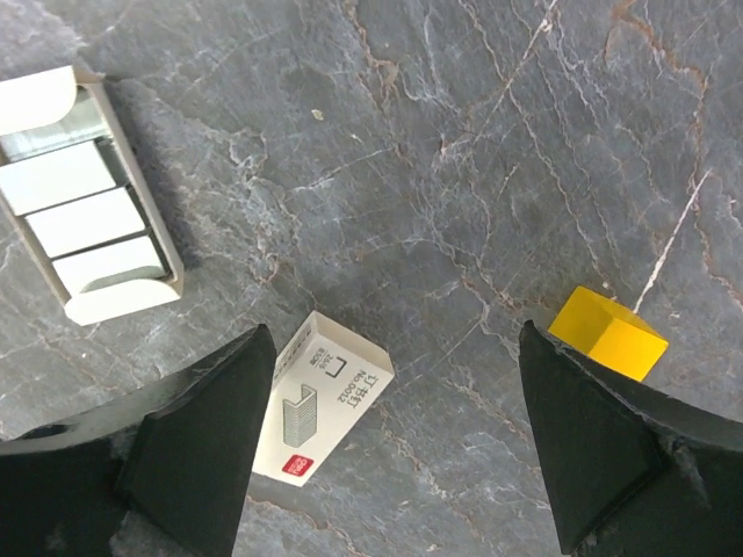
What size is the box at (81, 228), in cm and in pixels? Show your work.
Physical span ≈ 6.2 cm
Opposite edges: (16, 79), (119, 315)
Apparent span = √((119 − 16)² + (315 − 79)²) = 257 px
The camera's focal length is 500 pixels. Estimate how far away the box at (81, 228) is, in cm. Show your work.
Depth = focal length × physical span ÷ apparent span = 500 × 6.2 ÷ 257 = 12.1 cm
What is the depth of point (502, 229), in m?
0.164
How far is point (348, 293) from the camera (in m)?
0.165
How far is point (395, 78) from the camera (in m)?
0.140
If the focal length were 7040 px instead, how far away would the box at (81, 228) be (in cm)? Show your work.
Depth = focal length × physical span ÷ apparent span = 7040 × 6.2 ÷ 257 = 169.8 cm
